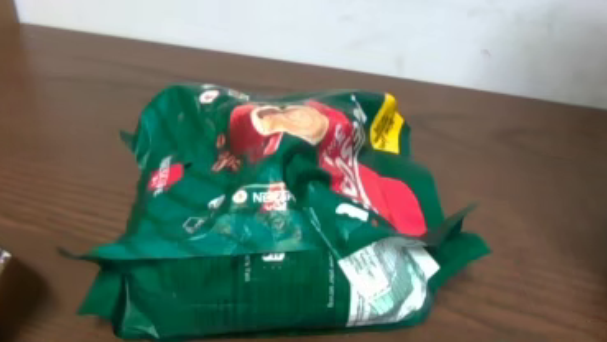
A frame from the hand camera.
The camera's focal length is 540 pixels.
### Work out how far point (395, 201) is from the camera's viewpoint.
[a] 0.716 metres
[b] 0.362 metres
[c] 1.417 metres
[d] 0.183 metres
b

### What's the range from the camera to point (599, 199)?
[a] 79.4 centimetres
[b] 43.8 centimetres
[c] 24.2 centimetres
b

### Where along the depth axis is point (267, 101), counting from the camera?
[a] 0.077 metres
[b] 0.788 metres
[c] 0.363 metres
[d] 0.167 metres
c

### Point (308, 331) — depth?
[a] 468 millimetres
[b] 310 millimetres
b

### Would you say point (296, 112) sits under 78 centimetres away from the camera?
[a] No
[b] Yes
b

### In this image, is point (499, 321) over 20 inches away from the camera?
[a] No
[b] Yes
a

